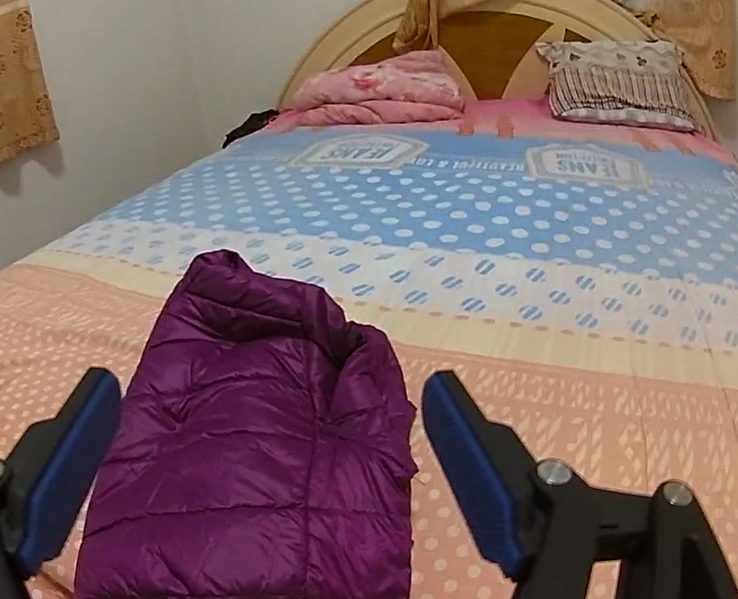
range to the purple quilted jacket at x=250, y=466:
276 millimeters
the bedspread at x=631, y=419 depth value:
394 millimeters
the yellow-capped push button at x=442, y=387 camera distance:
no yellow-capped push button in this image
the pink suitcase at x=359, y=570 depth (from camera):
can't see any pink suitcase
